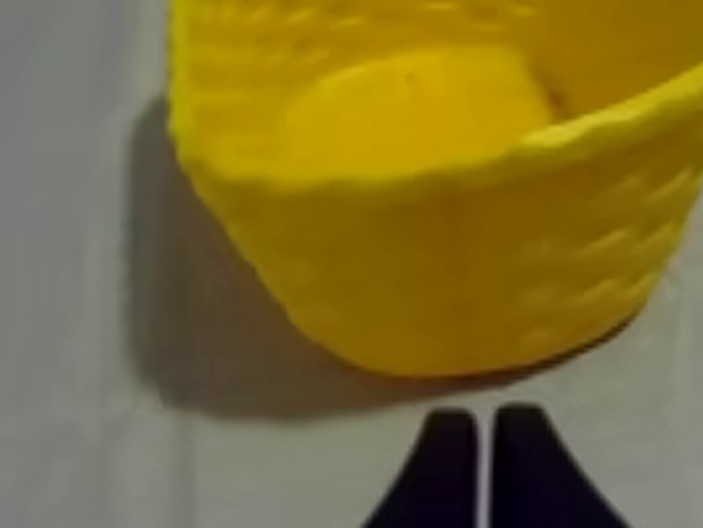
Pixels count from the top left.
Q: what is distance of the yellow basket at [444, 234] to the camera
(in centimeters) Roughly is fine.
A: Depth: 30cm.
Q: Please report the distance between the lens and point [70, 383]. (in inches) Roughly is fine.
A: Close to 15in.
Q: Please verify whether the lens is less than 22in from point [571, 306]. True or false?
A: True
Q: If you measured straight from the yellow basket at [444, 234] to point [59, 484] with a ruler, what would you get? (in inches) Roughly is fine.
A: roughly 7in
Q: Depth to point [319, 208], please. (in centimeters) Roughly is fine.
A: Estimated at 29cm.
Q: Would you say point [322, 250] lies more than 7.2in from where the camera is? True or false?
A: True
